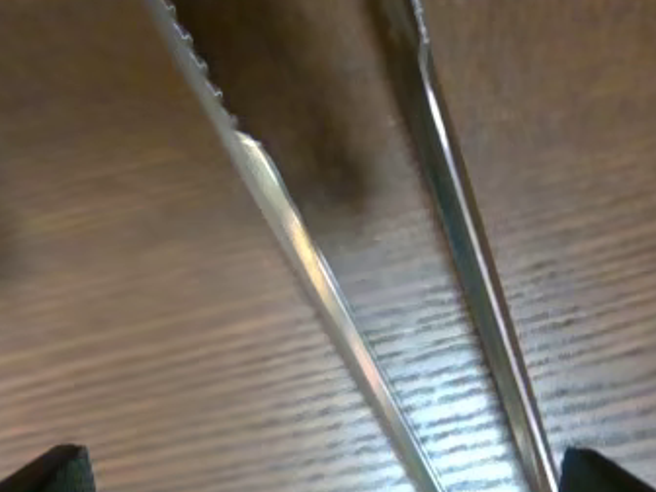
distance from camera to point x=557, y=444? roughly 15.8 centimetres
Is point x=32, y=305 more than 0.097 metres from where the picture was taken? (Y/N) Y
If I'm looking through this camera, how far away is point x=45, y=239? roughly 12.4 centimetres
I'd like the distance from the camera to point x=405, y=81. roughly 12.7 centimetres
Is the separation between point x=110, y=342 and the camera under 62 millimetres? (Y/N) N
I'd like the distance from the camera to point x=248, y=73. roughly 12.1 centimetres
